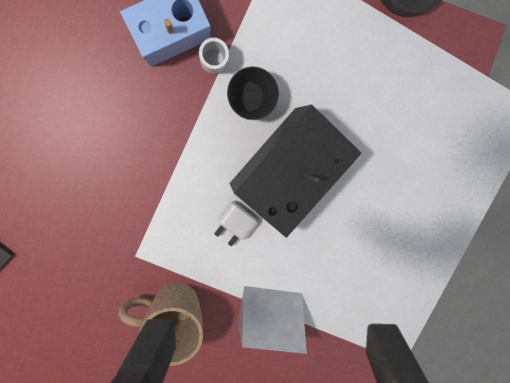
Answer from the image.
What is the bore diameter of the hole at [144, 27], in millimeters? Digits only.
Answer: 13
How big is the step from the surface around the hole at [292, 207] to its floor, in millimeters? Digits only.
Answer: 10
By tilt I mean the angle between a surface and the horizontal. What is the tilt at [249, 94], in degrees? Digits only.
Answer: 0
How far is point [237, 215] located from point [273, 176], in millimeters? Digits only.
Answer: 87
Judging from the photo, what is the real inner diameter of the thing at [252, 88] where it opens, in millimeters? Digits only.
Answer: 57
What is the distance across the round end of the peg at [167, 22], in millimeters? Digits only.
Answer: 7
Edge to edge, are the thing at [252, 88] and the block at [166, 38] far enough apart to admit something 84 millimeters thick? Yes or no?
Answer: no
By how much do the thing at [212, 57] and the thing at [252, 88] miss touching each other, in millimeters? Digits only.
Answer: 15
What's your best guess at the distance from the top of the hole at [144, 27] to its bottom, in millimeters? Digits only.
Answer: 6
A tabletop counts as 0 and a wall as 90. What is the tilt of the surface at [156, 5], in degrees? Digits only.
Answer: 0
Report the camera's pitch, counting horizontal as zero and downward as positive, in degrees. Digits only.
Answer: 78
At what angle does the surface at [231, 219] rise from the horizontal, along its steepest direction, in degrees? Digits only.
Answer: 2
